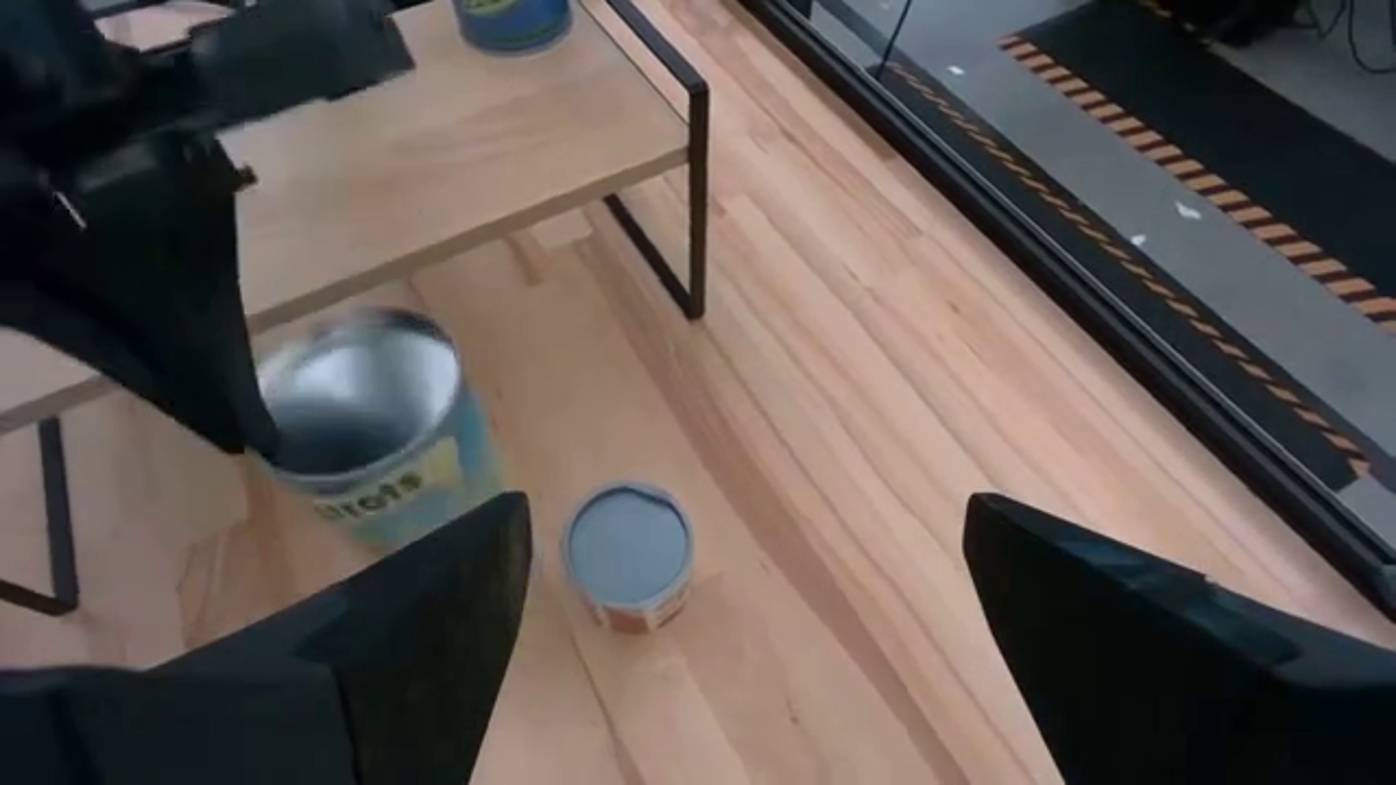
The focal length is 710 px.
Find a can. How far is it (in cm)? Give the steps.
Position in the image: (384, 454)
Opposite edges: (278, 476), (466, 382)
Apparent size = √((466 − 278)² + (476 − 382)²) = 210 px
Actual size ≈ 6.1 cm
Depth = focal length × actual size ÷ apparent size = 710 × 6.1 ÷ 210 = 20.6 cm
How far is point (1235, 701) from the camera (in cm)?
6.1
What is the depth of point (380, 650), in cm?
6.5
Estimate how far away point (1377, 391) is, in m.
1.445
